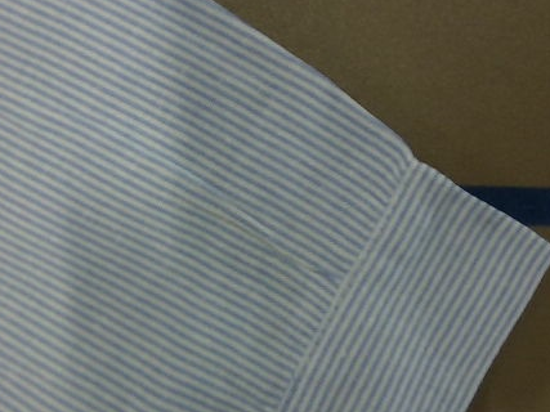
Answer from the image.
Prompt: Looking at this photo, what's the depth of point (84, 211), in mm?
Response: 156 mm

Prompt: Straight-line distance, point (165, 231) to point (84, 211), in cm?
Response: 2.1 cm

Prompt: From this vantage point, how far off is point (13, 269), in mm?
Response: 157 mm

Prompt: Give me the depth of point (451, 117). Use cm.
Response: 15.0 cm

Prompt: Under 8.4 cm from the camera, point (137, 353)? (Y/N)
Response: N

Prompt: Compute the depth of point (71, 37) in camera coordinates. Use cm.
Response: 15.4 cm

